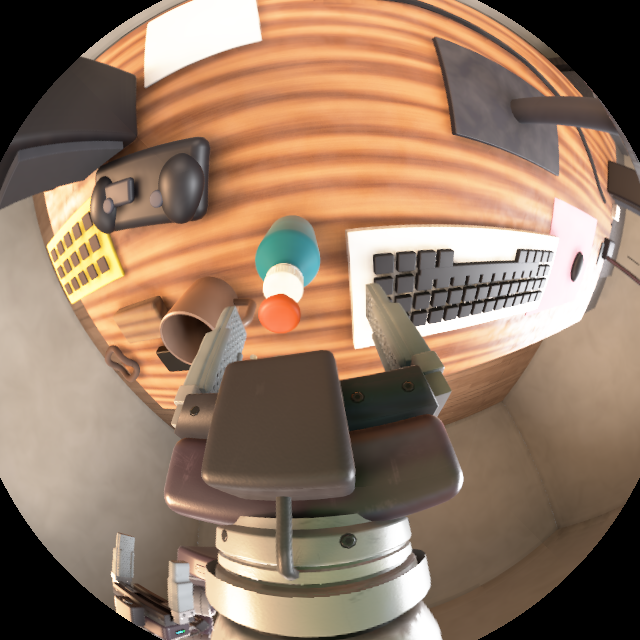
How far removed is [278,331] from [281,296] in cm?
2.1

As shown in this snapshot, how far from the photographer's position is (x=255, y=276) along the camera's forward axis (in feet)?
0.958

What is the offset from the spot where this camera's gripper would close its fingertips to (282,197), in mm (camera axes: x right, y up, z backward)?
(-33, 143, -74)

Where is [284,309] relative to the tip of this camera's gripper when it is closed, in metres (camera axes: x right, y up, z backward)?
(-0.005, -0.002, 0.045)

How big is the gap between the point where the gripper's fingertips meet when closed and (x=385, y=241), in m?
0.169

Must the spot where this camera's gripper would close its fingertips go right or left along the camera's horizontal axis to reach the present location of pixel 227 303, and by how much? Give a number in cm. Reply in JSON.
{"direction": "left", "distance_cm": 10.9}

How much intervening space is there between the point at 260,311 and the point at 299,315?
2.2cm

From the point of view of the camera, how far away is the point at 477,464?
6.512ft

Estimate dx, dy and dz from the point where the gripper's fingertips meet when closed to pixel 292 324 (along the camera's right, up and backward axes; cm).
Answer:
(-0.2, -1.0, 3.8)

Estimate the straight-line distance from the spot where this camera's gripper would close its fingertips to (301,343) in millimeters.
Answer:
221

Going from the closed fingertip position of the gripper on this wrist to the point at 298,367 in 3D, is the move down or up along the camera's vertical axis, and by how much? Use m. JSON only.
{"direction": "down", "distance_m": 0.019}

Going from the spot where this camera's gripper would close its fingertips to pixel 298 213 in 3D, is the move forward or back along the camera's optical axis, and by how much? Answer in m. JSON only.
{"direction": "forward", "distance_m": 0.089}

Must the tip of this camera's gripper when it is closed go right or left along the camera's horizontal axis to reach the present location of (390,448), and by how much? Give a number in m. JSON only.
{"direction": "right", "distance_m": 0.033}

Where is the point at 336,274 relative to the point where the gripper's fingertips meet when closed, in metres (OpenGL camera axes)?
(0.037, 0.058, -0.143)

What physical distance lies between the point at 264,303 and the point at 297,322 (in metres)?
0.021

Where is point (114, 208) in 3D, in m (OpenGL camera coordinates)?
(-0.274, 0.149, -0.164)

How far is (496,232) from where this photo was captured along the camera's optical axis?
0.812 ft

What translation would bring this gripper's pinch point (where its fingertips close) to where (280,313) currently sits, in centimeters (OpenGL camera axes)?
(-0.8, -0.4, 4.3)

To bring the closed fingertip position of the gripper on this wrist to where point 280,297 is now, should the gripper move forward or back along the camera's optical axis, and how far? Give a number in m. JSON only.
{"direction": "back", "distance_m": 0.046}

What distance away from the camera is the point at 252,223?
0.811 ft
